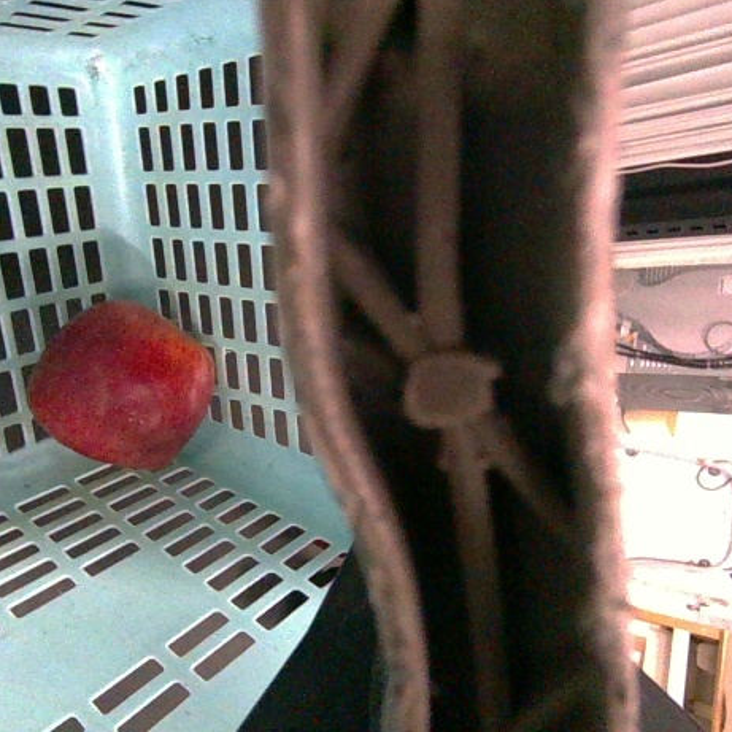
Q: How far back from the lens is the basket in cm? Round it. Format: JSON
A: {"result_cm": 29}
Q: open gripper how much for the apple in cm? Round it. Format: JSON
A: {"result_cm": 7}
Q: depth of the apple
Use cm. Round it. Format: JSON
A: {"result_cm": 27}
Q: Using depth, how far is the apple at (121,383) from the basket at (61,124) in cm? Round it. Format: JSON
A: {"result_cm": 13}
